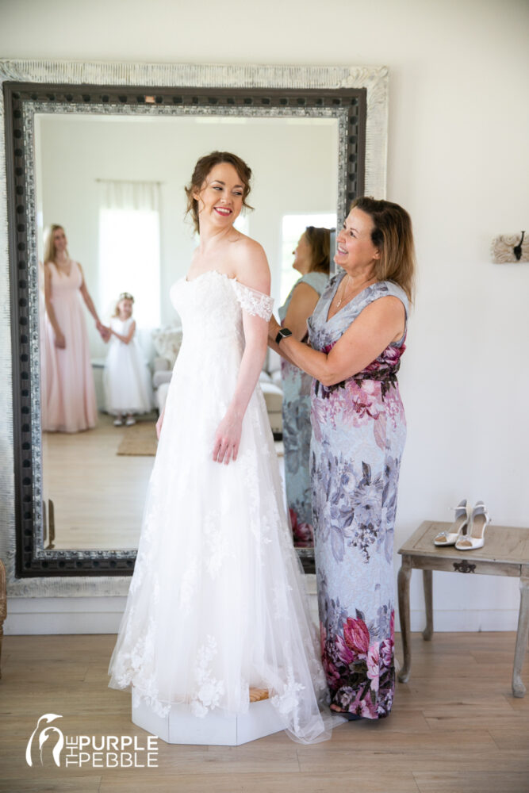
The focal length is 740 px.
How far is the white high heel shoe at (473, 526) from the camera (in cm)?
274.8
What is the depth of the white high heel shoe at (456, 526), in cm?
281.1
